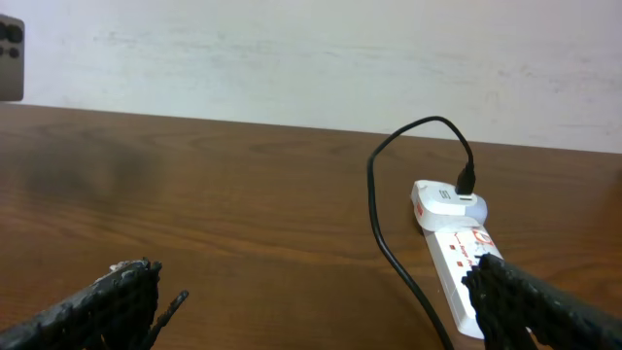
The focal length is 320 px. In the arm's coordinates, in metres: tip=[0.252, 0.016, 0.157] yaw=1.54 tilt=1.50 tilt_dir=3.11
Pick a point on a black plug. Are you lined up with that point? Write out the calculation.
Black plug: at (465, 185)
Spot straight below the gripper: below the picture
Gap right in the picture: about 0.168 m
Gap up in the picture: about 0.223 m
Picture right, in the arm's axes = (cos(yaw), sin(yaw)) = (cos(1.54), sin(1.54)) = (0.031, 1.000)
Picture up, in the arm's axes = (-sin(yaw), cos(yaw)) = (-1.000, 0.031)
Move = gap right * picture right + gap up * picture up = 0.168 * (0.031, 1.000) + 0.223 * (-1.000, 0.031) = (-0.218, 0.175) m
Goal = tip + move = (0.252, 0.016) + (-0.218, 0.175) = (0.034, 0.191) m
Length of the move = sqrt((-0.218)^2 + 0.175^2) = 0.280 m
Lined up (within 0.02 m)? 0.280 >= 0.02, so no
